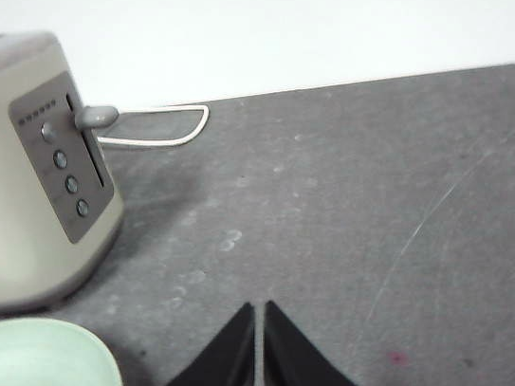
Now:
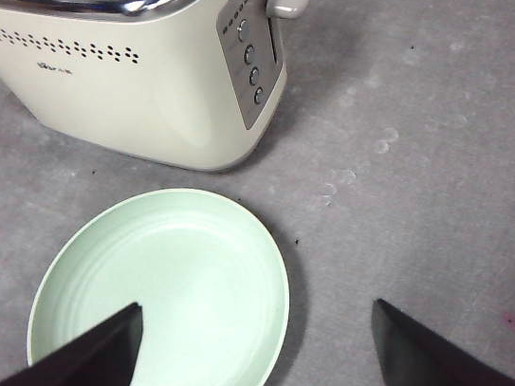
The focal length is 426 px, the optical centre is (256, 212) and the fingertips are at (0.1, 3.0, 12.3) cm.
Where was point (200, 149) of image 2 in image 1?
[15, 278]
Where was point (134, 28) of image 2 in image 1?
out of view
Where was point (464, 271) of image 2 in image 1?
[333, 326]
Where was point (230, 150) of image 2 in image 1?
[53, 269]
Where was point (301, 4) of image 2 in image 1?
[107, 114]
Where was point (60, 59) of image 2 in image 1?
out of view
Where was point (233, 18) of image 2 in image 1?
[32, 115]
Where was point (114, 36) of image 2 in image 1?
out of view
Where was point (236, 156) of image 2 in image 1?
[62, 276]
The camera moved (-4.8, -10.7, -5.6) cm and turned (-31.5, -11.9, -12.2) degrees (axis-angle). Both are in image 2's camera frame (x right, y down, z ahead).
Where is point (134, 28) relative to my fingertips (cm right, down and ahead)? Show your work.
Match in image 1: out of view, so can't triangulate
Depth by eye ≈ 25.4 cm
Right of the camera ≈ -7.3 cm
Down from the camera ≈ -10.8 cm
Offset = (right, down, depth) − fingertips = (-7.3, -10.8, 25.4) − (0.1, 3.0, 12.3) = (-7.4, -13.8, 13.1) cm
Between the fingers? no
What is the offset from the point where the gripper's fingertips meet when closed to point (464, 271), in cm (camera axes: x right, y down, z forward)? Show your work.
Match in image 1: (333, 326)
Lens distortion: small
With the camera's turn undone = (333, 326) rotated by (31.5, 11.9, 12.2) degrees = (429, 111)
Disparity in y = 111 − 271 = -160 px
Pixels from centre = 111 − 212 = -101 px
Depth = (focal length × move down − pixels from centre × move ahead) / disparity = (426 × (-10.7) − (-101) × (-5.6)) / (-160) = (-4558.2 − 565.6) / (-160) = -5123.8 / (-160) = 32.0 cm
Right of the camera ≈ 15.5 cm
Down from the camera ≈ 4.5 cm
Offset = (right, down, depth) − fingertips = (15.5, 4.5, 32.0) − (0.1, 3.0, 12.3) = (15.4, 1.5, 19.7) cm
Between the fingers? no
